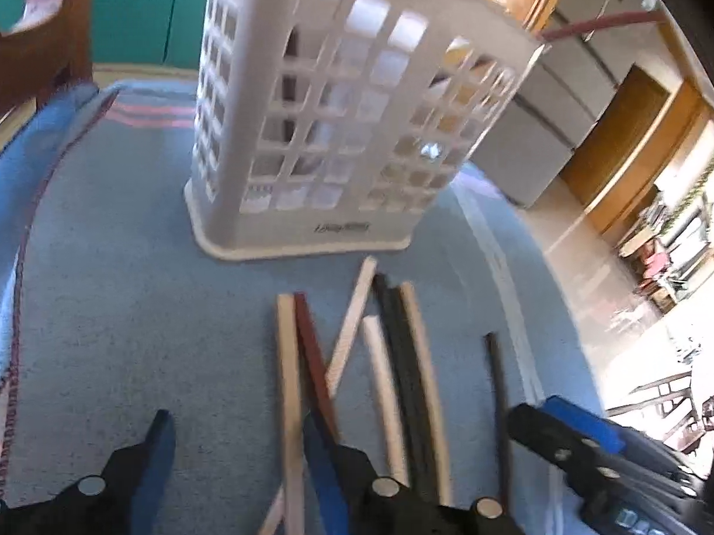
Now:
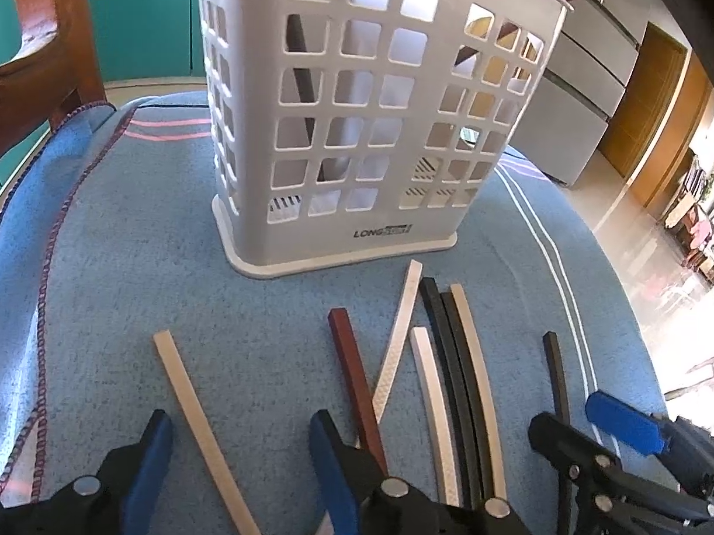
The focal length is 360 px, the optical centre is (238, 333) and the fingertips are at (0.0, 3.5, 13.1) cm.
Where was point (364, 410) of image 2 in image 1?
[319, 389]
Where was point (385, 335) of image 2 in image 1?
[338, 322]
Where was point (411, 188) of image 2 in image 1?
[373, 191]
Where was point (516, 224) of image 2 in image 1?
[466, 233]
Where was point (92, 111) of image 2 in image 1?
[78, 89]
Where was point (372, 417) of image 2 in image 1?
[326, 395]
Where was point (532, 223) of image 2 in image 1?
[483, 234]
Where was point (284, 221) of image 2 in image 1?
[254, 211]
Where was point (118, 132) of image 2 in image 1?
[101, 112]
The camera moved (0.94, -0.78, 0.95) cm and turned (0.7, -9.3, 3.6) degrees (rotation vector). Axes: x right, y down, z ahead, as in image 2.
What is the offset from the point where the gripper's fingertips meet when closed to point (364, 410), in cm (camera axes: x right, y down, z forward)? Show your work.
Same point in image 1: (319, 389)
Lens distortion: too large to triangulate
Depth by eye ≈ 11.8 cm
Right of the camera ≈ 4.4 cm
Down from the camera ≈ 2.7 cm
Offset = (right, down, depth) − fingertips = (4.4, 2.7, 11.8) − (0.0, 3.5, 13.1) = (4.4, -0.8, -1.3) cm
Between the fingers? maybe
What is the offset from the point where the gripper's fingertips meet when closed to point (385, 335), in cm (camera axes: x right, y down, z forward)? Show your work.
Same point in image 1: (338, 322)
Lens distortion: too large to triangulate
Depth by eye ≈ 14.3 cm
Right of the camera ≈ 6.2 cm
Down from the camera ≈ 0.1 cm
Offset = (right, down, depth) − fingertips = (6.2, 0.1, 14.3) − (0.0, 3.5, 13.1) = (6.2, -3.4, 1.2) cm
Between the fingers? no
